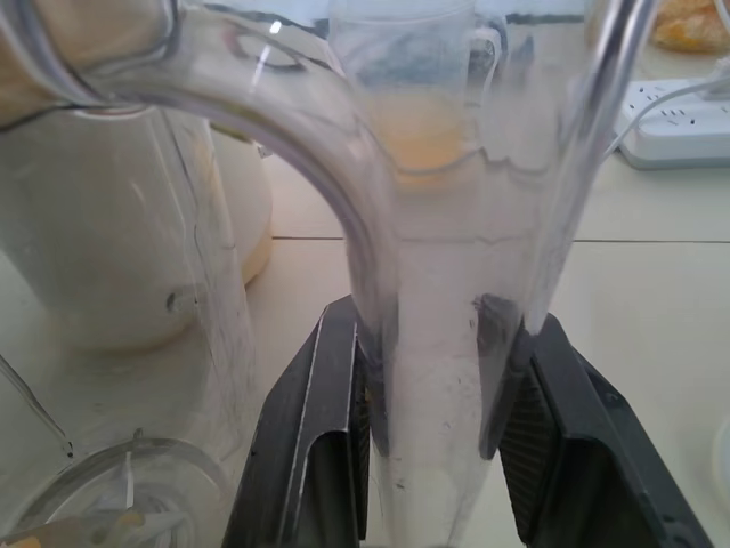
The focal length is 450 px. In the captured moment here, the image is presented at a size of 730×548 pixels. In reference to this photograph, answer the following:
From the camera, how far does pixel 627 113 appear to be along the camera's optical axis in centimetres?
30.7

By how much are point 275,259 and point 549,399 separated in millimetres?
219

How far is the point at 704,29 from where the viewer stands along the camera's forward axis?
423 millimetres

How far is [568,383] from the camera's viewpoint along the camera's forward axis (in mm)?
65

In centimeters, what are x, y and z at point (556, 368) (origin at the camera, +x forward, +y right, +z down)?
(6.7, 2.9, 1.4)

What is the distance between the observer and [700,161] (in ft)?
0.972

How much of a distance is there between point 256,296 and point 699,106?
0.322 m

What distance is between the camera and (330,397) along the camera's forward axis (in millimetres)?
63

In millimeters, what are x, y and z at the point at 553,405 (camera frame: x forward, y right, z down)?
(62, 27, 18)

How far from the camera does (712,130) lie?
0.291m

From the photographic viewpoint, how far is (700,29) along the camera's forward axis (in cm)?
42.2

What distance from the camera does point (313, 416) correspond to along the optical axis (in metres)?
0.060

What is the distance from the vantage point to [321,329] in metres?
0.073

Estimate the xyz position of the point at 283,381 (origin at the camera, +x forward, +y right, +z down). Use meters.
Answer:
(0.065, -0.011, 0.016)

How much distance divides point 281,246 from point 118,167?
0.172m
